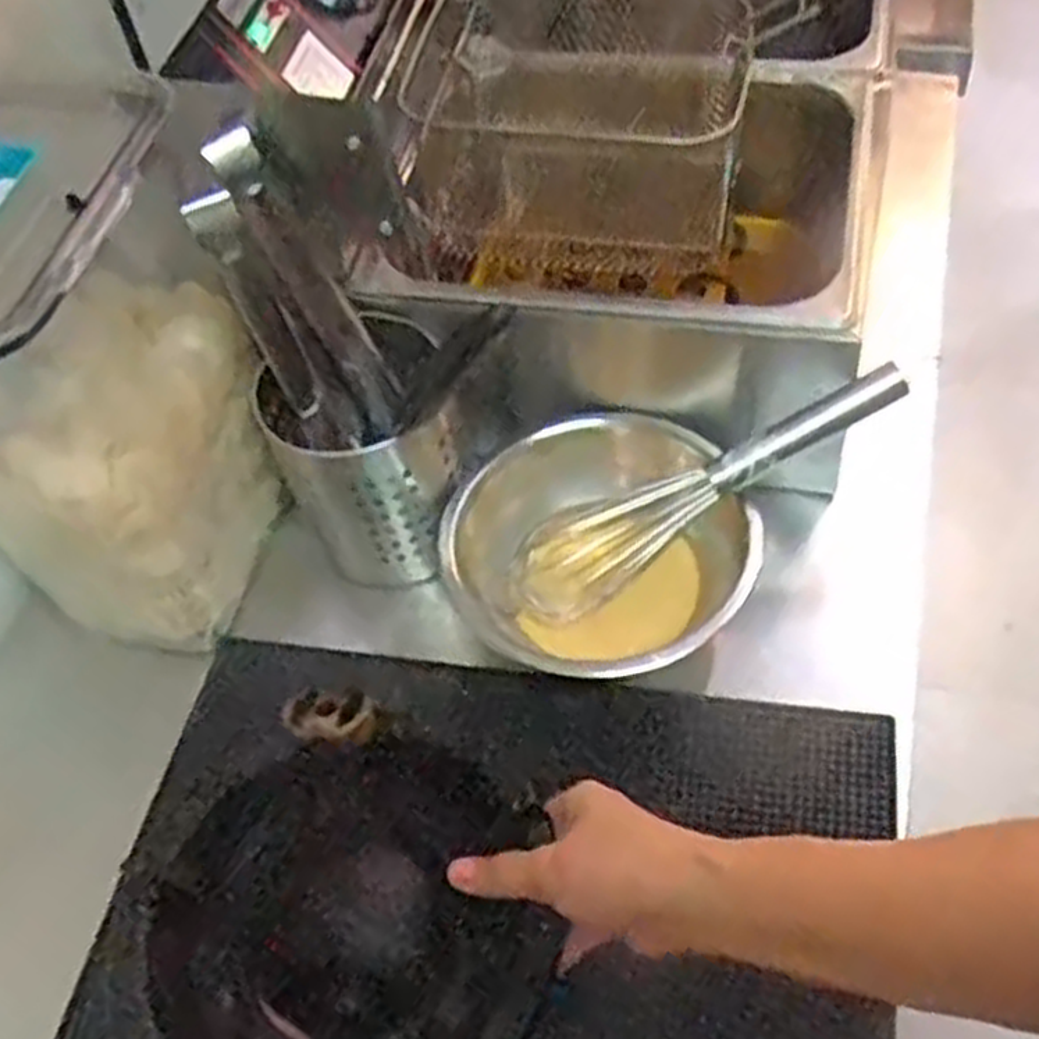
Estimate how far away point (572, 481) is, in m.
0.645
